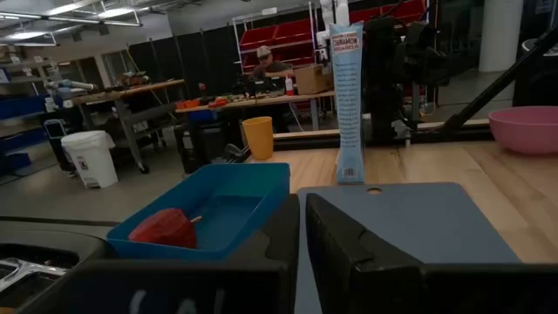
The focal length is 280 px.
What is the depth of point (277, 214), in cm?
8.5
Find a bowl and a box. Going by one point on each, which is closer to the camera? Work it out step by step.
Bowl: at (524, 126), depth ≈ 51.5 cm
Box: at (315, 82), depth ≈ 265.8 cm
Comparison: 51.5 < 265.8
Closer: bowl
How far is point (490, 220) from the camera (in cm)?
37.8
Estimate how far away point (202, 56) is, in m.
4.703
